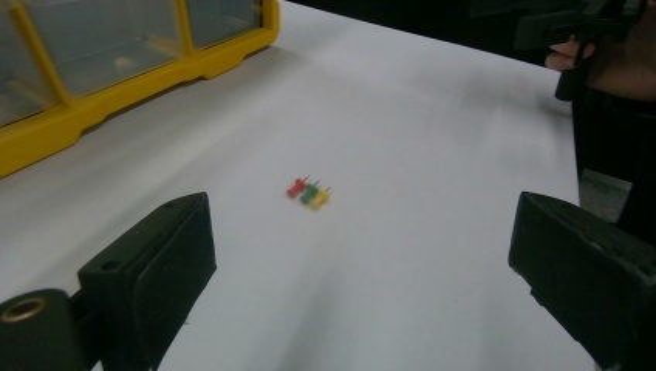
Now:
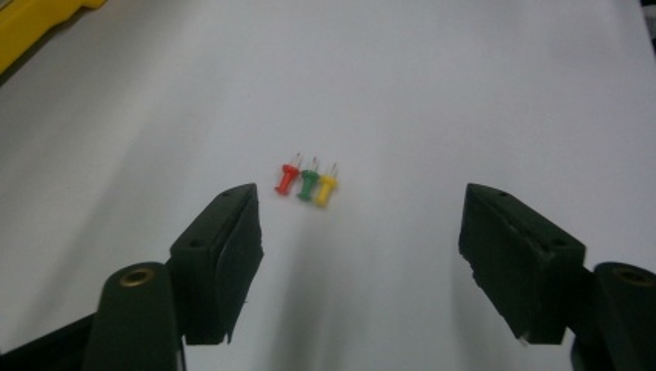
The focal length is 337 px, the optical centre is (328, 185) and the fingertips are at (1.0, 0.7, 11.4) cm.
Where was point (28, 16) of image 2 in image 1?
[172, 73]
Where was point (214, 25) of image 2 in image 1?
[277, 101]
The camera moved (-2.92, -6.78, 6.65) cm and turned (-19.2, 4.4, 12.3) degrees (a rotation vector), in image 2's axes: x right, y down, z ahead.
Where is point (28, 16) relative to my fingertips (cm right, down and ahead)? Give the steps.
Match in image 1: (172, 73)
Lens distortion: small
With the camera's turn undone = (172, 73) rotated by (19.2, -4.4, -12.3) degrees = (68, -31)
Shift in y = -31 - 16 = -47 px
Pixels from centre = -31 - 185 = -216 px
Depth = (focal length · move down - pixels from centre · move ahead) / shift = (337 · (-6.78) - (-216) · 6.65) / (-47) = (-2284.86 - (-1436.4)) / (-47) = -848.46 / (-47) = 18.1 cm
Right of the camera = (x - centre x) · depth / focal length = (28 - 328) · 18.1 / 337 = -16.1 cm
Down from the camera = (y - centre y) · depth / focal length = (16 - 185) · 18.1 / 337 = -9.1 cm
Offset = (right, down, depth) - fingertips = (-16.1, -9.1, 18.1) - (1.0, 0.7, 11.4) = (-17.1, -9.8, 6.7) cm
Would the fingertips close on that exact spot? no
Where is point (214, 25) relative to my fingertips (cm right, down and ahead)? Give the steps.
Match in image 1: (277, 101)
Lens distortion: small
With the camera's turn undone = (277, 101) rotated by (19.2, -4.4, -12.3) degrees = (207, -18)
Shift in y = -18 - 25 = -43 px
Pixels from centre = -18 - 185 = -203 px
Depth = (focal length · move down - pixels from centre · move ahead) / shift = (337 · (-6.78) - (-203) · 6.65) / (-43) = (-2284.86 - (-1349.95)) / (-43) = -934.91 / (-43) = 21.7 cm
Right of the camera ≈ -7.4 cm
Down from the camera ≈ -10.4 cm
Offset = (right, down, depth) - fingertips = (-7.4, -10.4, 21.7) - (1.0, 0.7, 11.4) = (-8.4, -11.1, 10.3) cm
Would the fingertips close on that exact spot? no
